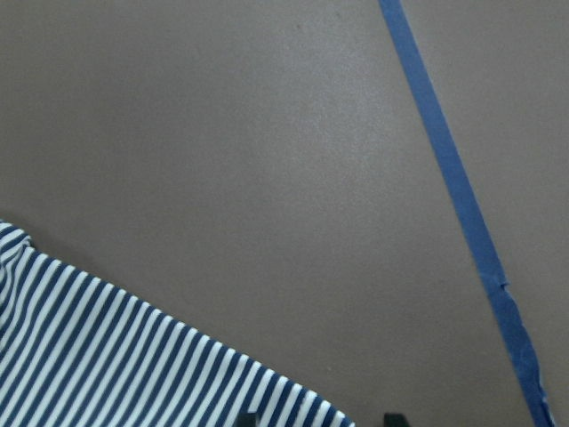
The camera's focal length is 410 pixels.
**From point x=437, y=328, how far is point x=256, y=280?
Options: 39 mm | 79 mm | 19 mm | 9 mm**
79 mm

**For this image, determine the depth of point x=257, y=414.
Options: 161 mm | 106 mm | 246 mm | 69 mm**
161 mm

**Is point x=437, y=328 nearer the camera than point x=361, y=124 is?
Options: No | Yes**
Yes

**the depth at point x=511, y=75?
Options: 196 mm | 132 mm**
196 mm

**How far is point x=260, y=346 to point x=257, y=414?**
26 mm

